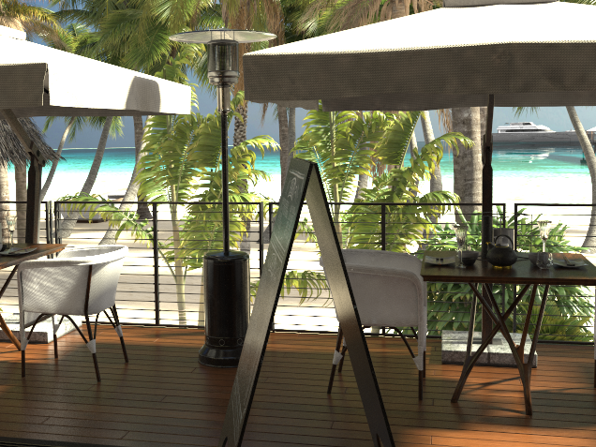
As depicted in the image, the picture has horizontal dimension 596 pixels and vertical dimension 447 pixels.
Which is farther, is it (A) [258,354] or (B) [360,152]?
(B) [360,152]

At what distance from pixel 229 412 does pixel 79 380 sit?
1.63m

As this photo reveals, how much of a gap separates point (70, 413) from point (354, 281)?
1.72 m

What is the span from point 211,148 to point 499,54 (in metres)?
7.49

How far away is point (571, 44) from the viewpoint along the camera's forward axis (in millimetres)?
3581

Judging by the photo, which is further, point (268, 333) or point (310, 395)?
point (310, 395)

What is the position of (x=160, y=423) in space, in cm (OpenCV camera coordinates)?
(-72, 105, 434)

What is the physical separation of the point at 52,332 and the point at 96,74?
2.30 metres

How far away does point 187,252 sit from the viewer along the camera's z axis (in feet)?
35.8

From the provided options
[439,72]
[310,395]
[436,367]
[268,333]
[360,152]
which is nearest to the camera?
[268,333]

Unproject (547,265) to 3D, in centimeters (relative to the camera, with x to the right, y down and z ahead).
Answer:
(134, 23, 459)

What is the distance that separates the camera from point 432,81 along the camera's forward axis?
12.1 feet

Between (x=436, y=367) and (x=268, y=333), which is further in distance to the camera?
(x=436, y=367)

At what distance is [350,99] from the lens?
6.14 meters

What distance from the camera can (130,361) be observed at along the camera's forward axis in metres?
5.52

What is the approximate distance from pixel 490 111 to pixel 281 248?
8.26 feet

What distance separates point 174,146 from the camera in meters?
11.7

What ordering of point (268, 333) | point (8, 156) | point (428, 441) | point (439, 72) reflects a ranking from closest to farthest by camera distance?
point (268, 333) → point (439, 72) → point (428, 441) → point (8, 156)

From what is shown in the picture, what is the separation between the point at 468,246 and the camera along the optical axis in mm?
4909

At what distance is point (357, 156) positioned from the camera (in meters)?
12.1

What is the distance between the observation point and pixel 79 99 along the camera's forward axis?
4.34 metres

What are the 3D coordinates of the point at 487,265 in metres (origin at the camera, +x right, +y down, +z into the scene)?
(1.06, 0.23, 4.74)

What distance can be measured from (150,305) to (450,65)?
14165mm
